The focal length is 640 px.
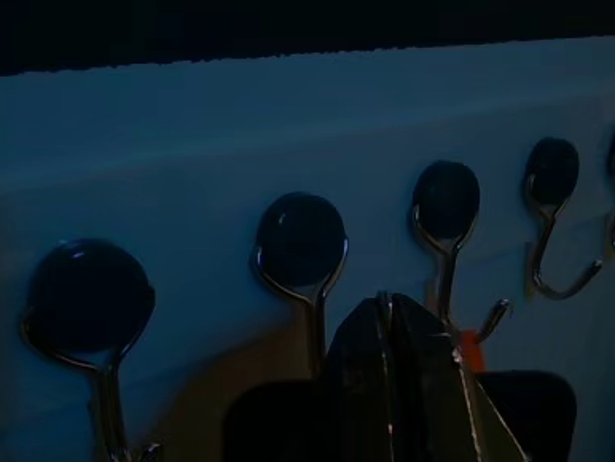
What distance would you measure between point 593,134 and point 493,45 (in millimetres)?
52

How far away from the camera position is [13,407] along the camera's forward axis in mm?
102

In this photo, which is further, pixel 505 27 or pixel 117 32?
pixel 505 27

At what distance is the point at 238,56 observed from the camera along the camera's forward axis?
117mm

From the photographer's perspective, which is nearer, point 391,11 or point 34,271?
point 34,271

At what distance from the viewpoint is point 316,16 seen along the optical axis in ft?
0.412

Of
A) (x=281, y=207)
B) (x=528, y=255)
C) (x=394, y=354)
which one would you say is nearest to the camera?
(x=394, y=354)

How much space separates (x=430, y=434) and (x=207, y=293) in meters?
0.058

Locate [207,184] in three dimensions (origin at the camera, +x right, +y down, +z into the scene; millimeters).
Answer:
(-18, -8, 116)

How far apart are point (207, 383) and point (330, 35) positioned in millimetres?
72

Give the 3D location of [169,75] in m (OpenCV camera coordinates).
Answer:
(-0.024, -0.027, 0.110)

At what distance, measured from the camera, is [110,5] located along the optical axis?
104 millimetres

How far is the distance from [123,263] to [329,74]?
0.183ft

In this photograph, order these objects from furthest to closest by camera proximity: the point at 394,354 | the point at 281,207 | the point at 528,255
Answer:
the point at 528,255 → the point at 281,207 → the point at 394,354

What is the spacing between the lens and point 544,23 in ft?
0.543

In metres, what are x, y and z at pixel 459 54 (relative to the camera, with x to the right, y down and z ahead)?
(0.036, -0.041, 0.149)

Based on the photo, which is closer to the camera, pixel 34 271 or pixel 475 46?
pixel 34 271

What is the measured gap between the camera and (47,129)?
10.0 cm

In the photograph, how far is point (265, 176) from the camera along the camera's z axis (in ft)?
0.401

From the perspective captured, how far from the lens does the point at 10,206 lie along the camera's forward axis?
3.86 inches

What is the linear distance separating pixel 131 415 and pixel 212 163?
0.047 m

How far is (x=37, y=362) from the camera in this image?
10.3cm

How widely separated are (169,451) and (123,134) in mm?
59
